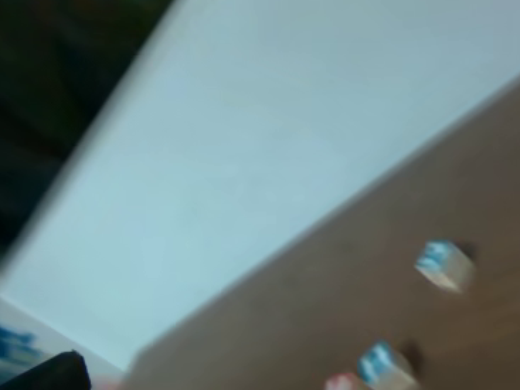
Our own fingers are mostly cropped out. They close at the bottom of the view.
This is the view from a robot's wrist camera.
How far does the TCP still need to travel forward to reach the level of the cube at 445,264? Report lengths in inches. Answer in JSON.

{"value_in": 10.7}

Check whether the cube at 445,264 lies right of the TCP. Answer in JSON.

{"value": true}

